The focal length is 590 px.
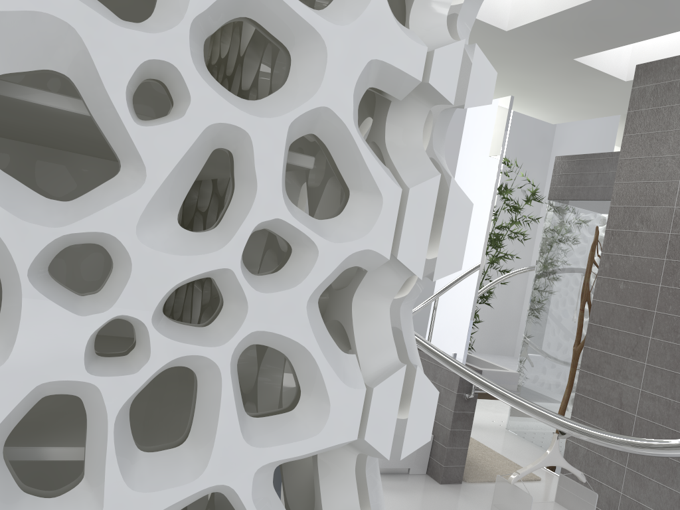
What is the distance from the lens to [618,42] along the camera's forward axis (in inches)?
212

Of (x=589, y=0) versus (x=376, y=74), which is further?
(x=589, y=0)

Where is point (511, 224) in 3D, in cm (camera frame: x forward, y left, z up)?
(852, -248, 45)

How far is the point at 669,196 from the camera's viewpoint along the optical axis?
2989 millimetres

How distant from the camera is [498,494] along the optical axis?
2382 millimetres

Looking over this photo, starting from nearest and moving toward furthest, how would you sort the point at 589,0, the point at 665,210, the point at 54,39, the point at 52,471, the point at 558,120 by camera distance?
the point at 54,39 < the point at 52,471 < the point at 665,210 < the point at 589,0 < the point at 558,120

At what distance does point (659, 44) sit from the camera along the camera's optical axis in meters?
6.04

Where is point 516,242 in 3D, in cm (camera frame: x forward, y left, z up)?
(1256, -376, 28)

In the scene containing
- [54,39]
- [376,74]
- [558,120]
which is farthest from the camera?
[558,120]

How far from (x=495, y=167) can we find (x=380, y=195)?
364 cm

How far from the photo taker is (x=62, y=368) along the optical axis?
0.68 m

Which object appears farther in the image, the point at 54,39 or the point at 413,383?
the point at 413,383

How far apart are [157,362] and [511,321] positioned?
12.7m

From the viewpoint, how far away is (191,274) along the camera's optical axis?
0.74 meters

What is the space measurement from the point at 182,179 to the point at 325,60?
25cm

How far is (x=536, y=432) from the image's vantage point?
18.7 feet

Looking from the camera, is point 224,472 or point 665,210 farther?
point 665,210

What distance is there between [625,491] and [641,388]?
1.71 ft

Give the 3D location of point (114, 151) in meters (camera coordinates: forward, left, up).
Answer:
(0.76, 0.29, 0.13)

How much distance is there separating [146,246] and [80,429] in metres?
0.38

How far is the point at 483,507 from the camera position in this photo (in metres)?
3.97

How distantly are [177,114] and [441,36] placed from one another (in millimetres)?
442

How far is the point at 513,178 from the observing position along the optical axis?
12375mm
